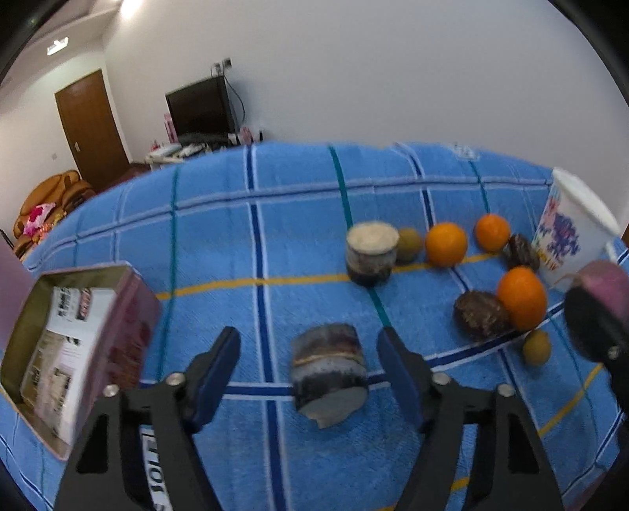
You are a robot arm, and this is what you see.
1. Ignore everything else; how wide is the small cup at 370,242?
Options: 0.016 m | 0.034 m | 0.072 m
0.034 m
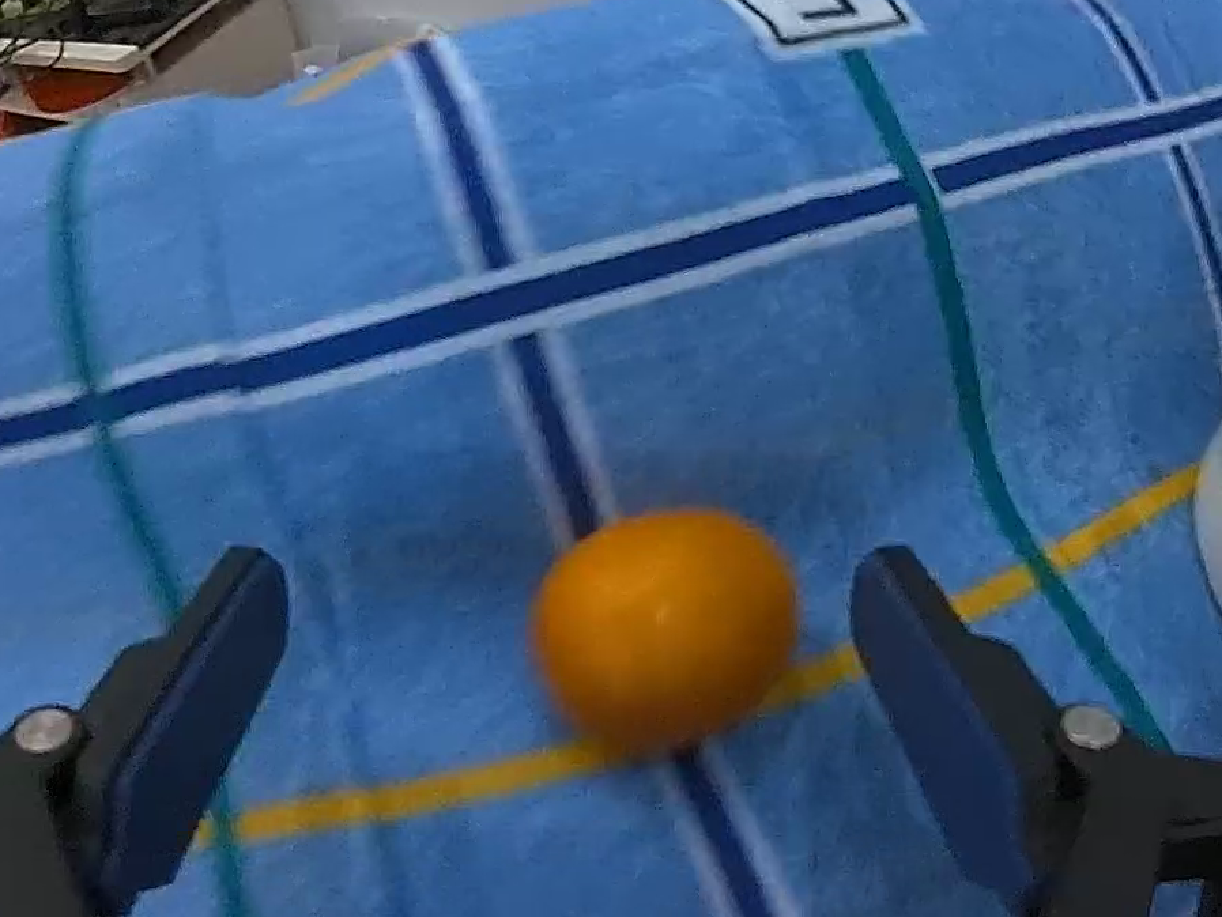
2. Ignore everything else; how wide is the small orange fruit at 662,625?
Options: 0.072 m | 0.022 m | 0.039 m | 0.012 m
0.039 m
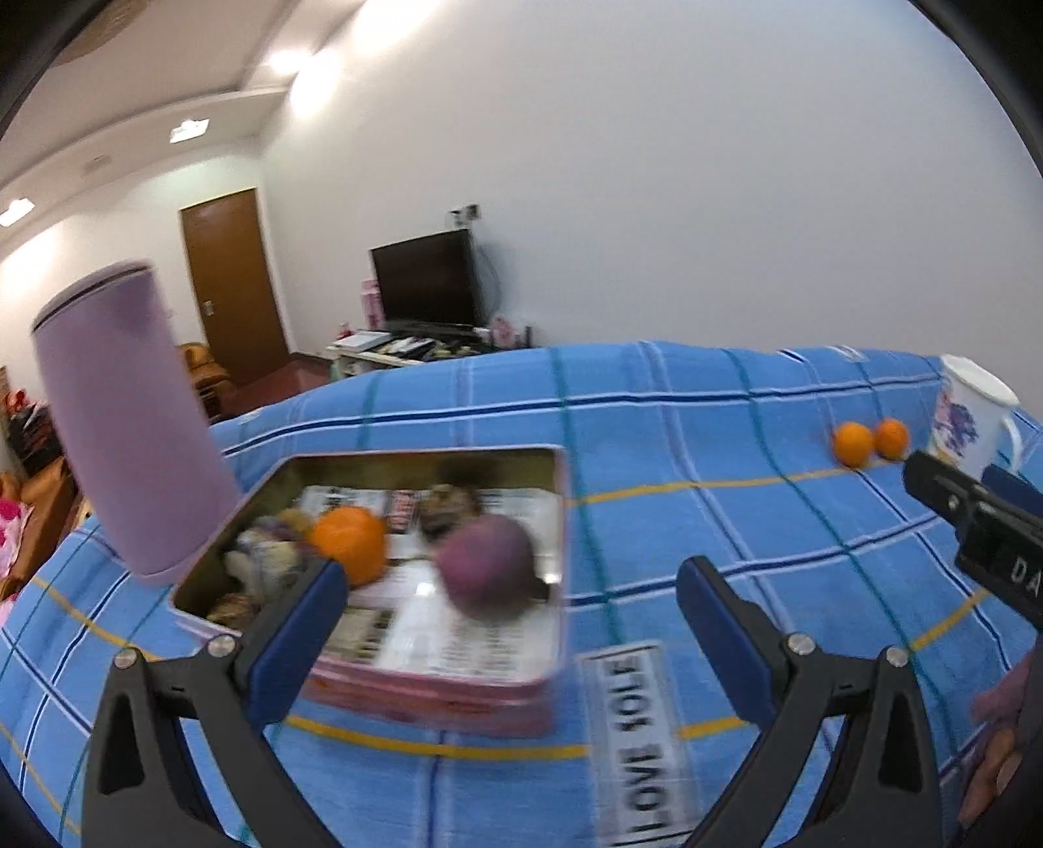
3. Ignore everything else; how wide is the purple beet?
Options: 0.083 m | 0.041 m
0.041 m
